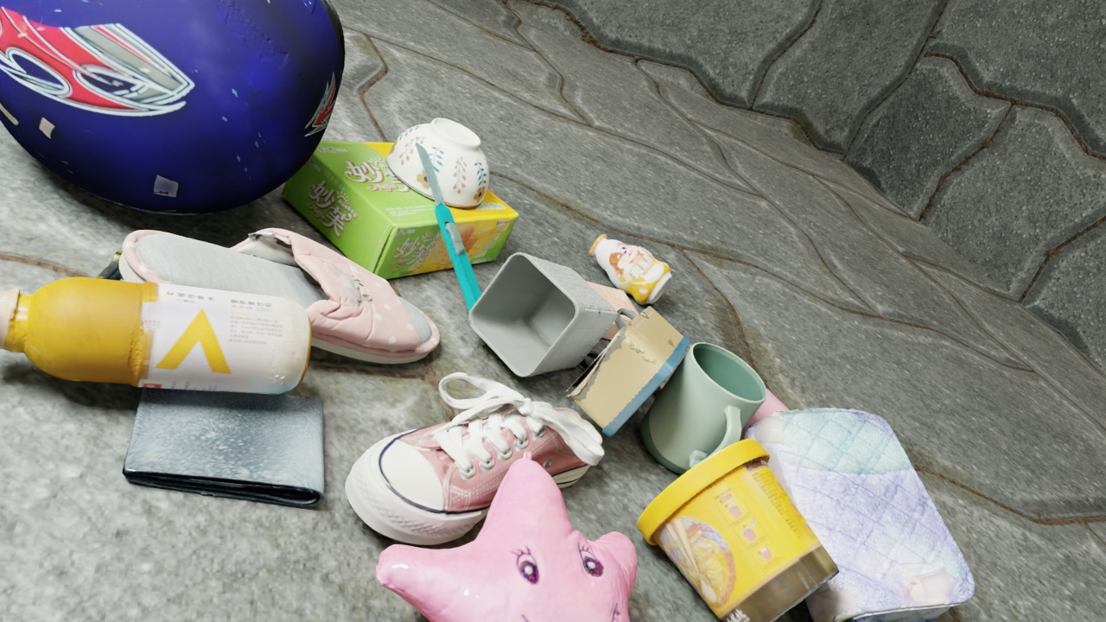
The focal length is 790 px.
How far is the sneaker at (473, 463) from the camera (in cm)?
58.7
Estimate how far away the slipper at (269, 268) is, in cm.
64.0
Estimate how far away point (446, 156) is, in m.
0.825
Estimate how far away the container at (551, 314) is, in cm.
77.6
